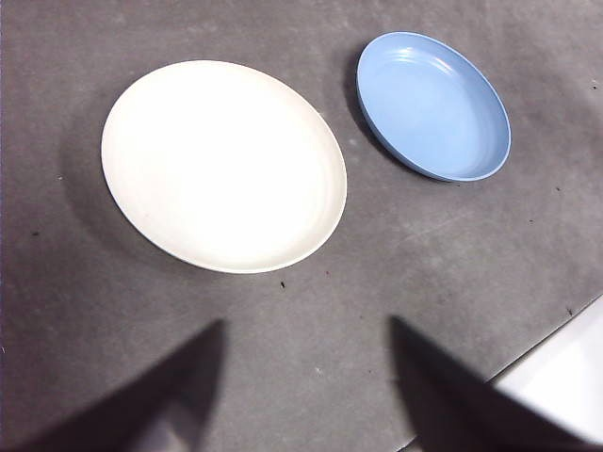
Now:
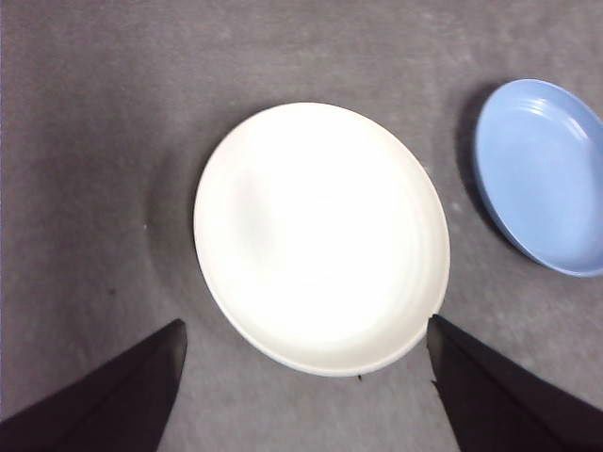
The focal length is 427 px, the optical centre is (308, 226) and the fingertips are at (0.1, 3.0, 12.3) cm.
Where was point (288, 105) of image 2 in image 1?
[181, 63]
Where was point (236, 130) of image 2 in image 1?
[133, 85]
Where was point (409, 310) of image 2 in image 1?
[317, 221]
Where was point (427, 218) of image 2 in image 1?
[323, 148]
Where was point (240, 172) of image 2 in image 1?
[144, 122]
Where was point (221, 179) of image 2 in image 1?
[126, 124]
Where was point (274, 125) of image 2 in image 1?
[171, 81]
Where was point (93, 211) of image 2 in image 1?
[11, 169]
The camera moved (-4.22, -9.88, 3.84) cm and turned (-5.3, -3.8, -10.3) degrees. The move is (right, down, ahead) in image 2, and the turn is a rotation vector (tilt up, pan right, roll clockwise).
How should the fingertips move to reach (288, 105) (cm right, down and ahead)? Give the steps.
Same point in image 1: (181, 63)
Lens distortion: small
With the camera's turn undone = (181, 63) rotated by (5.3, 3.8, 10.3) degrees = (242, 1)
Shift in y = 1 - 105 = -104 px
Pixels from centre = 1 - 226 = -225 px
Depth = (focal length × move down - pixels from centre × move ahead) / shift = (427 × (-9.88) - (-225) × 3.84) / (-104) = (-4218.76 - (-864)) / (-104) = -3354.76 / (-104) = 32.3 cm
Right of the camera = (x - centre x) × depth / focal length = (288 - 308) × 32.3 / 427 = -1.5 cm
Down from the camera = (y - centre y) × depth / focal length = (105 - 226) × 32.3 / 427 = -9.2 cm
Offset = (right, down, depth) - fingertips = (-1.5, -9.2, 32.3) - (0.1, 3.0, 12.3) = (-1.6, -12.2, 20.0) cm
If I closed now, would that point be between the fingertips? no
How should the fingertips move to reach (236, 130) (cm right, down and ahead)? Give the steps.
Same point in image 1: (133, 85)
Lens distortion: small
With the camera's turn undone = (133, 85) rotated by (5.3, 3.8, 10.3) degrees = (191, 16)
Shift in y = 16 - 130 = -114 px
Pixels from centre = 16 - 226 = -210 px
Depth = (focal length × move down - pixels from centre × move ahead) / shift = (427 × (-9.88) - (-210) × 3.84) / (-114) = (-4218.76 - (-806.4)) / (-114) = -3412.36 / (-114) = 29.9 cm
Right of the camera = (x - centre x) × depth / focal length = (236 - 308) × 29.9 / 427 = -5.0 cm
Down from the camera = (y - centre y) × depth / focal length = (130 - 226) × 29.9 / 427 = -6.7 cm
Offset = (right, down, depth) - fingertips = (-5.0, -6.7, 29.9) - (0.1, 3.0, 12.3) = (-5.1, -9.7, 17.6) cm
If I closed now, would that point be between the fingertips? no
